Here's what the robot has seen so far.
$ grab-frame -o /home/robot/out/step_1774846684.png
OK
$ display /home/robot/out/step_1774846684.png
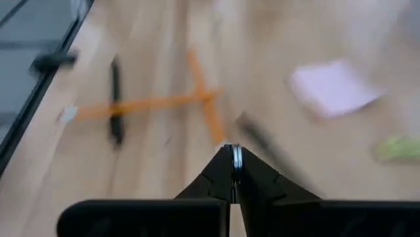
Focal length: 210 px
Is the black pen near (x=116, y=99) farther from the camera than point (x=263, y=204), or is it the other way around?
The black pen near (x=116, y=99).
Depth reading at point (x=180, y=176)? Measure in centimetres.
20 centimetres.
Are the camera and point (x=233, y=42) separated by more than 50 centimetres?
Nope.
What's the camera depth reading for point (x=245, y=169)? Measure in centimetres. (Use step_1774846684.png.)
8 centimetres.
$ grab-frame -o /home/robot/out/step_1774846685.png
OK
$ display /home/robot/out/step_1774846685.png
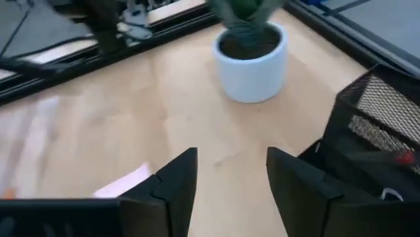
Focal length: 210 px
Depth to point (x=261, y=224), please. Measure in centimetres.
21 centimetres.
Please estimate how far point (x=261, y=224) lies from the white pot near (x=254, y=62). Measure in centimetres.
18 centimetres.
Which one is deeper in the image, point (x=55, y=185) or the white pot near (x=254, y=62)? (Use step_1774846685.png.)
Point (x=55, y=185).
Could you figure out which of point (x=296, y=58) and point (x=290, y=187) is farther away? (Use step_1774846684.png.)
Point (x=296, y=58).
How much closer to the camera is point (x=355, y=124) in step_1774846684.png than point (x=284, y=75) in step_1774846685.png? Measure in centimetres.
7 centimetres.
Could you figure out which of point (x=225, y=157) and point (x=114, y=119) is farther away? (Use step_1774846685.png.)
Point (x=114, y=119).
